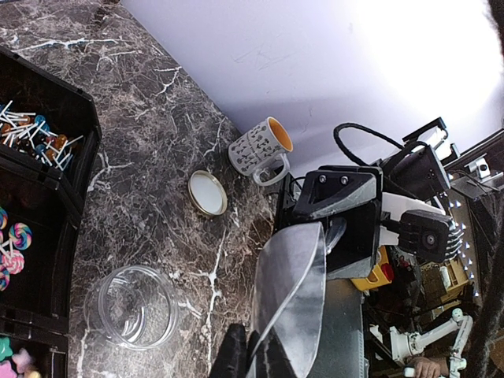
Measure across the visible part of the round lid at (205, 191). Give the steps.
Physical size ≈ 8.7 cm
Opposite edges: (195, 170), (217, 215)
Size in pixels = √((217 - 195)² + (215 - 170)²) = 50 px
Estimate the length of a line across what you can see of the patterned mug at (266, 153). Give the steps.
Physical size ≈ 13.9 cm
Opposite edges: (240, 173), (289, 136)
Size in pixels = √((289 - 240)² + (173 - 136)²) = 61 px
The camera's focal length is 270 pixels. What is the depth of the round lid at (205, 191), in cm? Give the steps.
Depth = focal length × physical size / size in pixels = 270 × 8.7 / 50 = 47.0 cm
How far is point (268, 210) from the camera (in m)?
0.618
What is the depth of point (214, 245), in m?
0.429
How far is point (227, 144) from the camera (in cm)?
61.7
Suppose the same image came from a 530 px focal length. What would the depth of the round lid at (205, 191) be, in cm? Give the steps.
Depth = focal length × physical size / size in pixels = 530 × 8.7 / 50 = 92.2 cm
